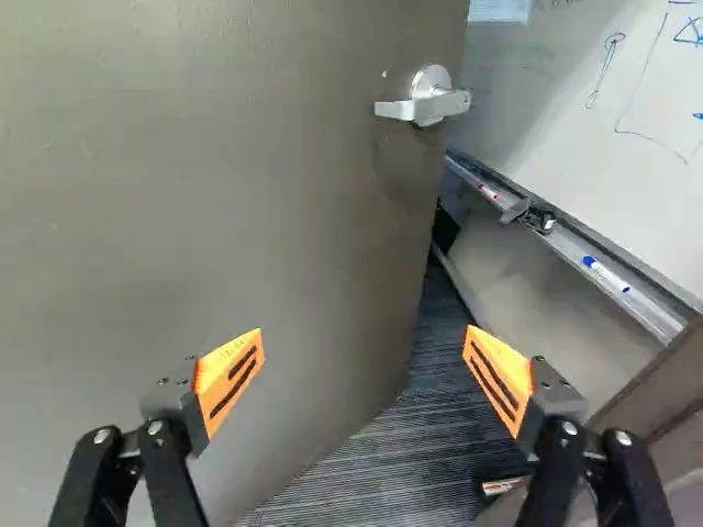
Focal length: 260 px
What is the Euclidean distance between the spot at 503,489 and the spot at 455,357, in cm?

about 51.0 cm

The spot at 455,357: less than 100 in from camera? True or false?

true

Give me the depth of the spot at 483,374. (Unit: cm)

about 15.5 cm

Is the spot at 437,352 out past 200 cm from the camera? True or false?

false

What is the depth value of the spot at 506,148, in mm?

about 921 mm

